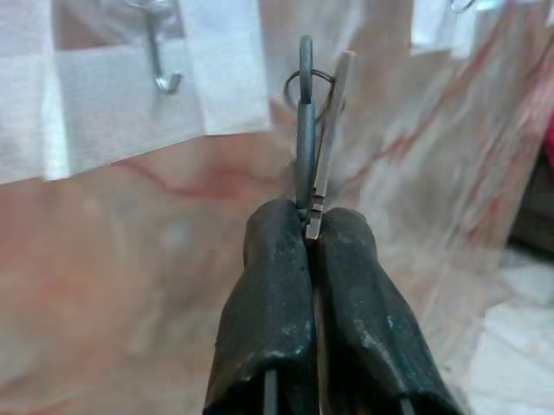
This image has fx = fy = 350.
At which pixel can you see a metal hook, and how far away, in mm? 157,66, 122 millimeters
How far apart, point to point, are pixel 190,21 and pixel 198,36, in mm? 6
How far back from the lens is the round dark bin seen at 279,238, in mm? No round dark bin in view
